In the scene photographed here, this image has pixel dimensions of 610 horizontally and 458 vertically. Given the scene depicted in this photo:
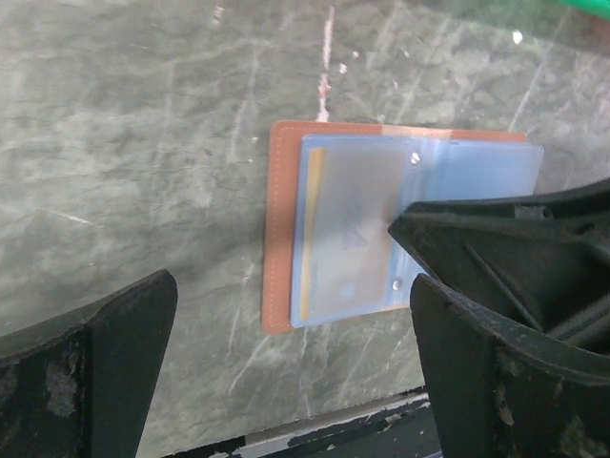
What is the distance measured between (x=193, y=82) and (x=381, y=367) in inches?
7.73

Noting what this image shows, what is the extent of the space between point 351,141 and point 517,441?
149 mm

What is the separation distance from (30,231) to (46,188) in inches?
0.69

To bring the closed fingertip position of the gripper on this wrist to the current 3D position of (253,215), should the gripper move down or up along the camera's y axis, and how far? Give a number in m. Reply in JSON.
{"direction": "up", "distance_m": 0.025}

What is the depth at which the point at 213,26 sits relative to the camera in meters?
0.16

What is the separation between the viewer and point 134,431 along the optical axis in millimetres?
115

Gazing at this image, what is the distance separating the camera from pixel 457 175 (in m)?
0.23

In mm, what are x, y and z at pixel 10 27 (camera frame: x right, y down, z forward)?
(-96, -66, 134)

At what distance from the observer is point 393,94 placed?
202 millimetres

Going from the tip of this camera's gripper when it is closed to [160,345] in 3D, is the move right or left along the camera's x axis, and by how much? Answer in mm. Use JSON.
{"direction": "left", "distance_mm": 42}

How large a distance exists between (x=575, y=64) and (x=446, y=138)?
108 mm

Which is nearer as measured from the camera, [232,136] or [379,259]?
[232,136]

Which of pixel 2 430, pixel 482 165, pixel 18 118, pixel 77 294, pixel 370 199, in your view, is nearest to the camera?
pixel 2 430

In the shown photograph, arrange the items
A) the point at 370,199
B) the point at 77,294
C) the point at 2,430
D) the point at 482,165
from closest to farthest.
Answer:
the point at 2,430, the point at 77,294, the point at 370,199, the point at 482,165

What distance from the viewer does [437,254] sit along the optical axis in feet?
0.61

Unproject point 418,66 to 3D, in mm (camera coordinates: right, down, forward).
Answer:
(57, -81, 204)

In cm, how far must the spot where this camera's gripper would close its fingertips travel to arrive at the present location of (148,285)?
4.9

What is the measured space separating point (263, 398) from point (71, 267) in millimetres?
121

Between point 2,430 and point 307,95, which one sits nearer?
point 2,430

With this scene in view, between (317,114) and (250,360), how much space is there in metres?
0.13

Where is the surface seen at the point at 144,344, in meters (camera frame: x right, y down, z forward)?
(-0.047, 0.034, 0.121)

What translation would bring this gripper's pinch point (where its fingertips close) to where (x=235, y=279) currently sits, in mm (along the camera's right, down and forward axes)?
(-28, 5, 47)

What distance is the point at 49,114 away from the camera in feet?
0.48

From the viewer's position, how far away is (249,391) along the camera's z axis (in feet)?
0.72

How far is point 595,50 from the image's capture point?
0.26m

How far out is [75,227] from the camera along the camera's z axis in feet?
0.52

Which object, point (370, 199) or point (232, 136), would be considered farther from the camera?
point (370, 199)
